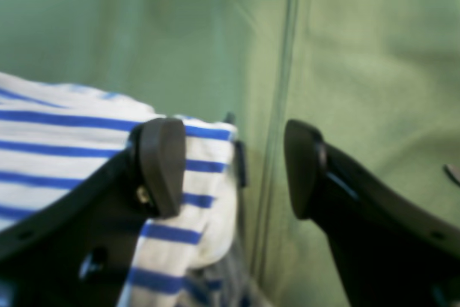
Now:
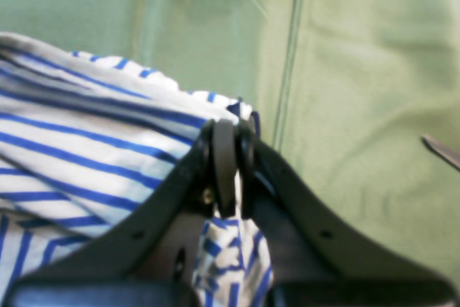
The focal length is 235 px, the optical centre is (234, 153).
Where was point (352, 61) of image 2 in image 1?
[358, 77]
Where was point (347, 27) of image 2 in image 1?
[351, 37]
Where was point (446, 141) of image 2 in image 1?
out of view
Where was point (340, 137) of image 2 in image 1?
hidden
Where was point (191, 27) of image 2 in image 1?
[168, 41]
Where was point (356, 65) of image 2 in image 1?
[362, 82]
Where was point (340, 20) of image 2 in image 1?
[343, 29]
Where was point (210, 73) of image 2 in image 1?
[190, 95]
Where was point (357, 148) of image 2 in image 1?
hidden
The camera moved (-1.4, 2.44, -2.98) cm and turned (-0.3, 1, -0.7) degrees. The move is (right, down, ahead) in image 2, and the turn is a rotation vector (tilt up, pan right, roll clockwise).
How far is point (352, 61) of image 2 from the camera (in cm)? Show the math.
In image 1: (358, 77)
Lens distortion: small
Without the rotation = (358, 77) rotated by (0.3, -1, 0.7) degrees = (354, 78)
Shift in y = 78 - 61 = 17 px
Pixels from centre = 78 - 153 = -75 px
Depth = (focal length * move down - pixels from centre * move ahead) / shift = (235 * 2.44 - (-75) * (-2.98)) / 17 = (573.4 - 223.5) / 17 = 349.9 / 17 = 20.6 cm
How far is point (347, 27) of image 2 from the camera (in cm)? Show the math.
In image 1: (351, 37)
Lens distortion: small
Without the rotation = (351, 37) rotated by (0.3, -1, 0.7) degrees = (348, 38)
Shift in y = 38 - 27 = 11 px
Pixels from centre = 38 - 153 = -115 px
Depth = (focal length * move down - pixels from centre * move ahead) / shift = (235 * 2.44 - (-115) * (-2.98)) / 11 = (573.4 - 342.7) / 11 = 230.7 / 11 = 21.0 cm
